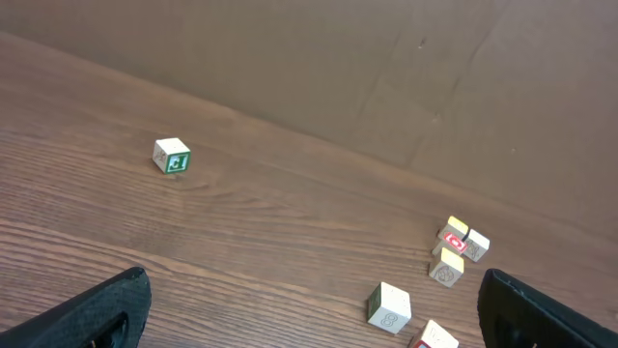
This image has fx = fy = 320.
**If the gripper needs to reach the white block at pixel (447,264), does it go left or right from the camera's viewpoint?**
right

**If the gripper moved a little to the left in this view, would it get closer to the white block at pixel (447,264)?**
no

